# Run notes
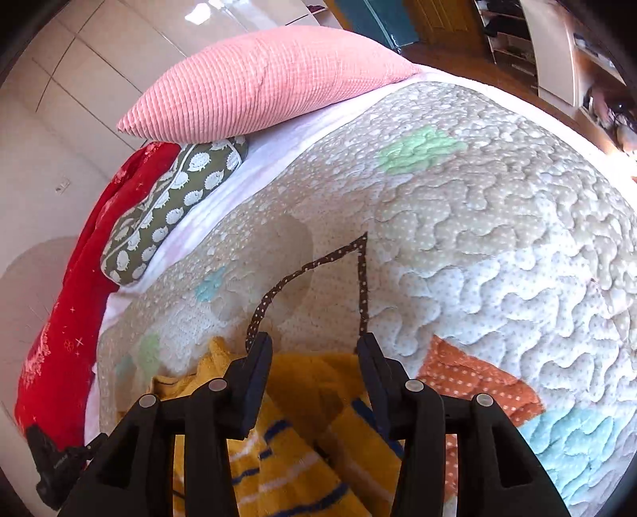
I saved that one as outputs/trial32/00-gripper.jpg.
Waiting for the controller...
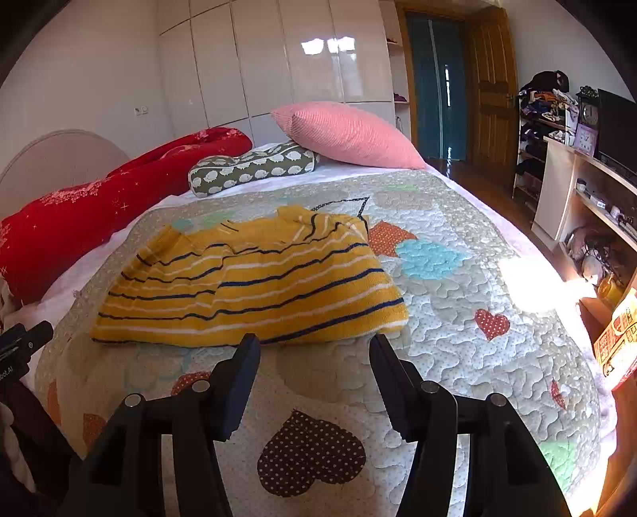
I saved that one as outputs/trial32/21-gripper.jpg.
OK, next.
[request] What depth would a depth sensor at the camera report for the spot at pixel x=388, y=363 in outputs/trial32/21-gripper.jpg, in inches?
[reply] around 3.3 in
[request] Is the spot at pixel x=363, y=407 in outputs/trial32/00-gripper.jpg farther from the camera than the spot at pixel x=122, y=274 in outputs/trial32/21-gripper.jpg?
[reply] no
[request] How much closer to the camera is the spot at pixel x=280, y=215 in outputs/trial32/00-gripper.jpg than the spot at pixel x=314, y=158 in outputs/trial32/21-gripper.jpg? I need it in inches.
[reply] 18.2 in
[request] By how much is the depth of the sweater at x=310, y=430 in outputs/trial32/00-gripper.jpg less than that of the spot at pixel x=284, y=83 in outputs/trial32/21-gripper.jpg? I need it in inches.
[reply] 59.6 in
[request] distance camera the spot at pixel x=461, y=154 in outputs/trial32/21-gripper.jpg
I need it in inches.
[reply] around 100.9 in
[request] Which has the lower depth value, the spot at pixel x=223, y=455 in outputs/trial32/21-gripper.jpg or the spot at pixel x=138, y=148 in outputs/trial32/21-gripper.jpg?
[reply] the spot at pixel x=223, y=455 in outputs/trial32/21-gripper.jpg
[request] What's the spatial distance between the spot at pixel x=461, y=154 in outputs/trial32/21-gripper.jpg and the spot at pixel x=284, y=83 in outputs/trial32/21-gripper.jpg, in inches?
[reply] around 95.5 in
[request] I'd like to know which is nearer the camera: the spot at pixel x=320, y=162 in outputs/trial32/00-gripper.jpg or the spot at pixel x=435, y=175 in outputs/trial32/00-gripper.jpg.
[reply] the spot at pixel x=435, y=175 in outputs/trial32/00-gripper.jpg
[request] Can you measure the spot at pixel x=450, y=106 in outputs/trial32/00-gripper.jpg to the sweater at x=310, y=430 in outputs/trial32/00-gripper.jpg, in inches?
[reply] around 12.3 in
